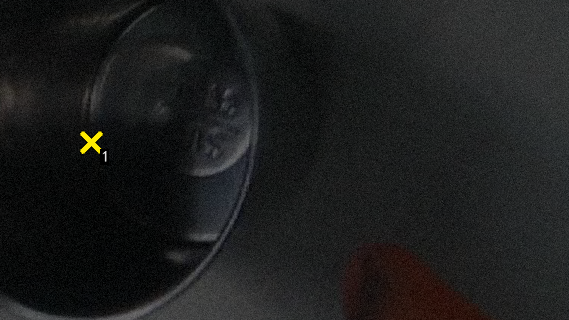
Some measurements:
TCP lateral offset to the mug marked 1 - 27 millimetres to the left
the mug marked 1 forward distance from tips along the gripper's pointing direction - 103 millimetres
